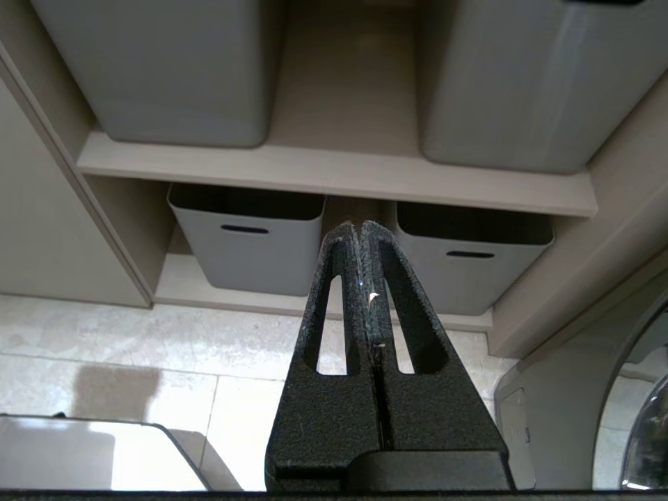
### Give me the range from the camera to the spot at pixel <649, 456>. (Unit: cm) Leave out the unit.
49.6

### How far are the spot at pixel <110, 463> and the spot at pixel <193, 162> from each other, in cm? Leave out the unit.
42.2

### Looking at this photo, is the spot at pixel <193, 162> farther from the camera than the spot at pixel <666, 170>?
Yes

